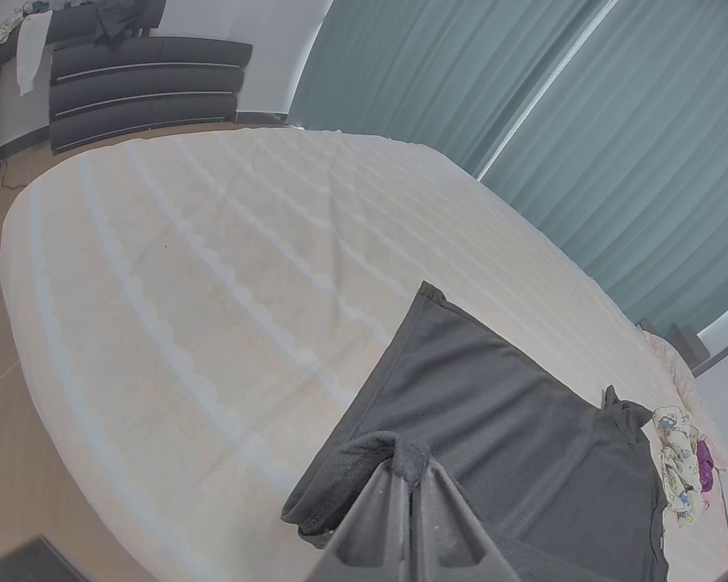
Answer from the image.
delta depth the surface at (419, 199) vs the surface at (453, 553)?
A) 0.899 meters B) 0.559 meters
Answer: B)
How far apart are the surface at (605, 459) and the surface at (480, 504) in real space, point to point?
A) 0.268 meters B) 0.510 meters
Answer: A)
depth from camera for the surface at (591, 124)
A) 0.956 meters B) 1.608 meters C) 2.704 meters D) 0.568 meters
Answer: A)
